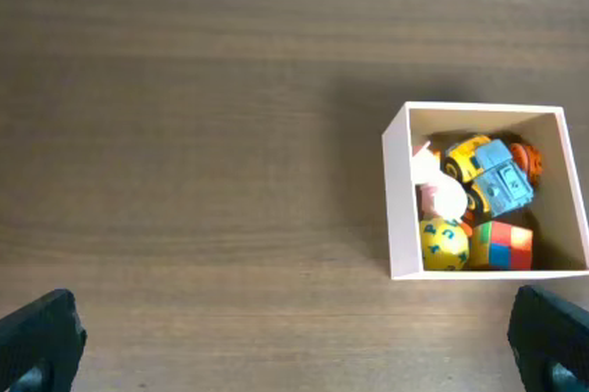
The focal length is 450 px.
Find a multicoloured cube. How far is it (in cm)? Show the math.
Location: (501, 241)
Opposite edges: (471, 245), (531, 245)
Size in the image = 531 - 471 = 60 px
Actual size ≈ 6.4 cm
Distance from the camera = focal length · actual size / size in the image = 450 · 6.4 / 60 = 48.0 cm
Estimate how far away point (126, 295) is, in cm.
50.8
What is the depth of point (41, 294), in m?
0.502
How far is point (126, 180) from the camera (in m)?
0.553
